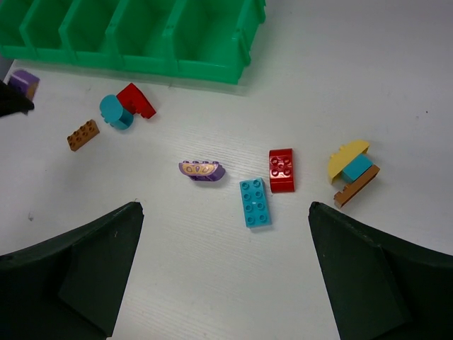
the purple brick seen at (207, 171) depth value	394 millimetres
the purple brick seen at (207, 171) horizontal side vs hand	Left
